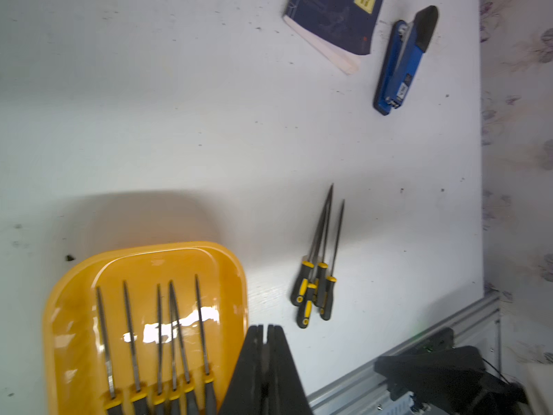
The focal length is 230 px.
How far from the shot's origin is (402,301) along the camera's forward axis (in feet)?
1.520

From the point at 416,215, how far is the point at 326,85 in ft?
0.970

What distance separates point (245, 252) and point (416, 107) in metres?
0.413

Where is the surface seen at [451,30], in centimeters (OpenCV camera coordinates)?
(36.1, -34.2, 48.9)

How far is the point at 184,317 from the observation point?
27.9 centimetres

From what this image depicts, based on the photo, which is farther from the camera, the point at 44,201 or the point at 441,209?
the point at 441,209

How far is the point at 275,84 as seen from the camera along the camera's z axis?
0.319 m

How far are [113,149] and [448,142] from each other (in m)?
0.602

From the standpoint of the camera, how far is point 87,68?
22.6 cm

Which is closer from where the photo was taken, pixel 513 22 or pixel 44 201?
pixel 44 201

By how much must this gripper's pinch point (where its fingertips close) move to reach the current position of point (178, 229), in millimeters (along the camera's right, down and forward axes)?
(-113, -25, 177)

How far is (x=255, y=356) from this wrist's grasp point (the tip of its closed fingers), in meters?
0.021

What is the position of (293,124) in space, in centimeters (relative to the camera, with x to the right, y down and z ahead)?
(2.3, -11.1, 33.4)

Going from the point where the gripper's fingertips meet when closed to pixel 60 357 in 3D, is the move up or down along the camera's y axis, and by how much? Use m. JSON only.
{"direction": "down", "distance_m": 0.068}

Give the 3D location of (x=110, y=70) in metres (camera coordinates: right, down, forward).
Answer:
(-0.173, -0.134, 0.235)

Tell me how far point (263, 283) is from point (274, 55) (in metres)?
0.294

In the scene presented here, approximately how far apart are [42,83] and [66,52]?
37 mm

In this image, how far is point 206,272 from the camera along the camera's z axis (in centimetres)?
28.8

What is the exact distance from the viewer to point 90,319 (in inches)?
9.32

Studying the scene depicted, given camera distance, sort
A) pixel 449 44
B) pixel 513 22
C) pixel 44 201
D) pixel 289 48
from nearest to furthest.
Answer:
pixel 44 201 < pixel 289 48 < pixel 449 44 < pixel 513 22

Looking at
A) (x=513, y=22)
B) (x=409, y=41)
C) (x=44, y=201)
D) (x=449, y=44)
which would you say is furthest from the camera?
(x=513, y=22)

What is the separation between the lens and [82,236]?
232mm

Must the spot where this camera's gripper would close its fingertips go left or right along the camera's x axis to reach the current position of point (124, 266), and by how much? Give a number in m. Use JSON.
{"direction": "left", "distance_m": 0.162}

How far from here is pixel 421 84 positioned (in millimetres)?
456

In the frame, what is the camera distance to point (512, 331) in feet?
2.047

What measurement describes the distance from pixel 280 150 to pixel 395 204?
0.252 m
